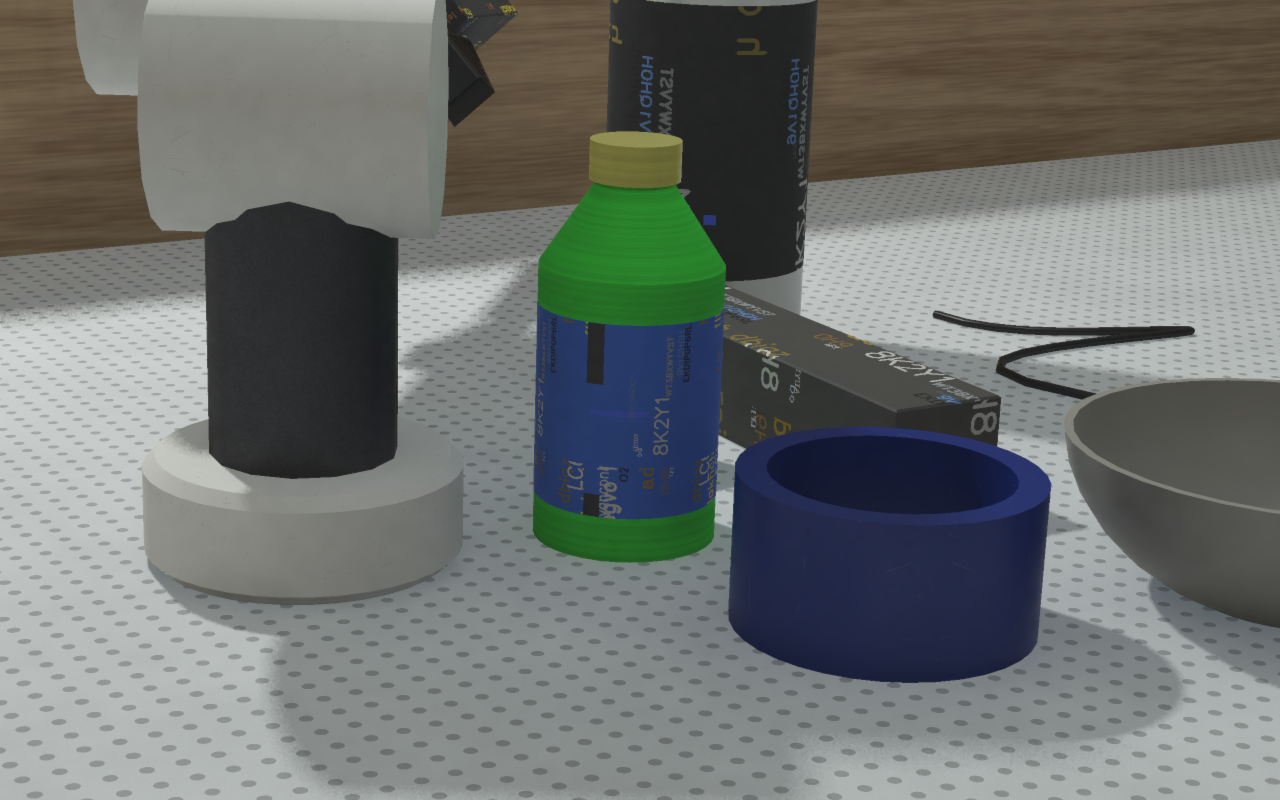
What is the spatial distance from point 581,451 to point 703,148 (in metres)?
0.243

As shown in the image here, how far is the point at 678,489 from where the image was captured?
0.740m

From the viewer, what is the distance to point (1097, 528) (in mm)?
790

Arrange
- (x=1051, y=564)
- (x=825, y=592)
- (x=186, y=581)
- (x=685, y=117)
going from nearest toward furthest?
(x=825, y=592) → (x=186, y=581) → (x=1051, y=564) → (x=685, y=117)

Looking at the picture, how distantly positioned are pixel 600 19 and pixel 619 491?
0.603 meters

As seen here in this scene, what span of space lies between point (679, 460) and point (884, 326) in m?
0.338

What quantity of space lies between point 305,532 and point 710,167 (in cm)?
31.8

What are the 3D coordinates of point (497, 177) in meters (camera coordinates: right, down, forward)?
(-0.080, -0.125, 1.275)

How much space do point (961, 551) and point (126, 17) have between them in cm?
34.8

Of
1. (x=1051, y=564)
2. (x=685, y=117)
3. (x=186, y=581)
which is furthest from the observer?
(x=685, y=117)

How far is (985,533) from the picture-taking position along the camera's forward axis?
2.123ft

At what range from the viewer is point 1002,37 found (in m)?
1.450

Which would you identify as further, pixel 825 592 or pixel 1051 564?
pixel 1051 564

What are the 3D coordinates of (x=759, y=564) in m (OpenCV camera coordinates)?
(0.035, 0.048, 0.668)

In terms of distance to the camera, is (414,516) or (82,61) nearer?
(414,516)

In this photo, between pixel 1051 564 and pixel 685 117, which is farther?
pixel 685 117

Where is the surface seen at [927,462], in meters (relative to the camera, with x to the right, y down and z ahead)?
(0.091, 0.020, 0.721)

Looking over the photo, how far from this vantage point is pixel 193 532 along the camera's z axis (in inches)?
27.32

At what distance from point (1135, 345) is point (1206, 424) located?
9.88 inches

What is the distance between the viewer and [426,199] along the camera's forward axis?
2.219 ft

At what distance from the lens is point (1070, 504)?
2.671 ft

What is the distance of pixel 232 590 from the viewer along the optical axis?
693mm

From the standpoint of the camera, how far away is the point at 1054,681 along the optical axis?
659 millimetres
